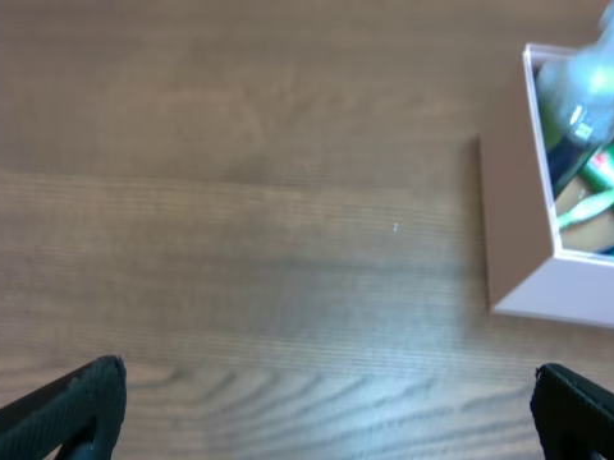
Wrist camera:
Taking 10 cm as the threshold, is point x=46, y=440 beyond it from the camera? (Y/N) N
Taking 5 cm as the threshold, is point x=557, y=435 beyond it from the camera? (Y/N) Y
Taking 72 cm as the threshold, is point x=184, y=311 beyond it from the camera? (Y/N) N
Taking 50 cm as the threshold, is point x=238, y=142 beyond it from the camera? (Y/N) N
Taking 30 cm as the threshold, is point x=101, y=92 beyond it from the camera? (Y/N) Y
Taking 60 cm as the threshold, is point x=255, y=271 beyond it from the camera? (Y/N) N
